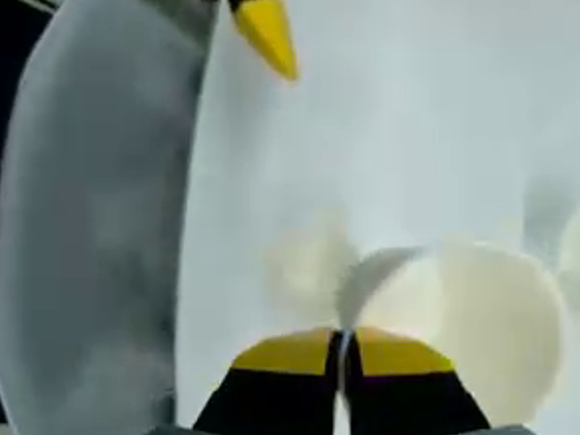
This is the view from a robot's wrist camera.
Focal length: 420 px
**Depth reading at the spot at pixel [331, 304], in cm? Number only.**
40.9

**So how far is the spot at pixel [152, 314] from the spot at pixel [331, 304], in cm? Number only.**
20.0

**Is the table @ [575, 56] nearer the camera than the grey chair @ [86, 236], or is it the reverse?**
grey chair

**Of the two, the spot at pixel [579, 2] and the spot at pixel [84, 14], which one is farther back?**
spot at pixel [579, 2]

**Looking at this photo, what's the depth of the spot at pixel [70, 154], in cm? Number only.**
32.2

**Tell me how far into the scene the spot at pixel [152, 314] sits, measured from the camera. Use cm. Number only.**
45.1

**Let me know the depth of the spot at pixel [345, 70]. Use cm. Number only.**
42.3

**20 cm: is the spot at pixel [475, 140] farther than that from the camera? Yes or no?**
yes

